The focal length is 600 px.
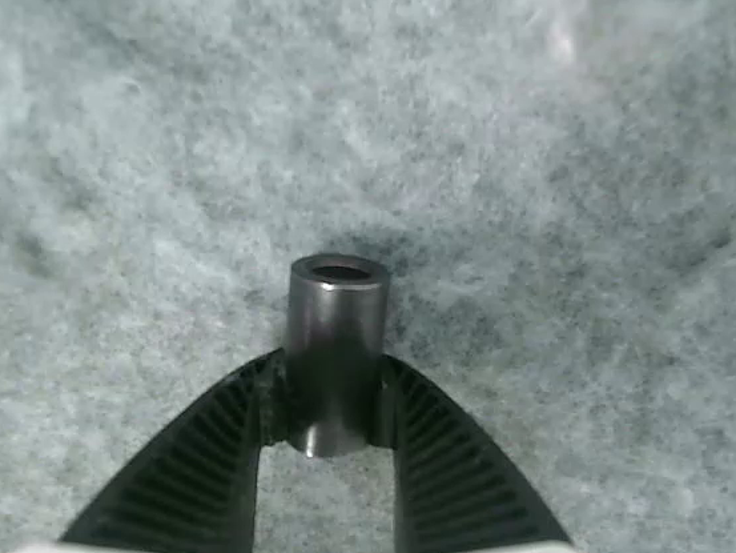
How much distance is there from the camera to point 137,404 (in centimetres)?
12.7

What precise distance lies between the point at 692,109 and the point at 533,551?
0.290 ft

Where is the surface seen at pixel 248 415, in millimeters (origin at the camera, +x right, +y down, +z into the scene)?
(-21, 24, 105)

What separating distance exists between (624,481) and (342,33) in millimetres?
114

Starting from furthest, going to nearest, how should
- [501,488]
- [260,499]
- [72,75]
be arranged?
[260,499] > [72,75] > [501,488]

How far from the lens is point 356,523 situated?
0.449 feet

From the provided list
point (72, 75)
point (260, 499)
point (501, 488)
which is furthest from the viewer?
point (260, 499)

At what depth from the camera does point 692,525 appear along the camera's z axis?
14.1cm

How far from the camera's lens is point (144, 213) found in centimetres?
11.6

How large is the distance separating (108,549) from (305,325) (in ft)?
0.15

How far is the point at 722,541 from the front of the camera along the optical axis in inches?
5.63

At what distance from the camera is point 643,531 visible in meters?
0.14

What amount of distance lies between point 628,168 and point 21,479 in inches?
5.62

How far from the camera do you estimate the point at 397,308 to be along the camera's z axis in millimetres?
124

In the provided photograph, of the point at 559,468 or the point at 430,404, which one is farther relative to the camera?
the point at 559,468

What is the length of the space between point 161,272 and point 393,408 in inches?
2.08

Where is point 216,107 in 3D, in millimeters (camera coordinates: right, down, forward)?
(-28, -31, 112)

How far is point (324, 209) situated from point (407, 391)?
3.9 cm

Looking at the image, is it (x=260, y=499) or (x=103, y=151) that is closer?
(x=103, y=151)

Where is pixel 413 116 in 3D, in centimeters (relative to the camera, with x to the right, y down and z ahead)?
(0.9, -3.0, 11.4)

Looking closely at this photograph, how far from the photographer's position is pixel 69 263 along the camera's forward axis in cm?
11.8

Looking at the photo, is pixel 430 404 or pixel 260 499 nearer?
pixel 430 404

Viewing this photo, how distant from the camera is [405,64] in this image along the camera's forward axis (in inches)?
4.39
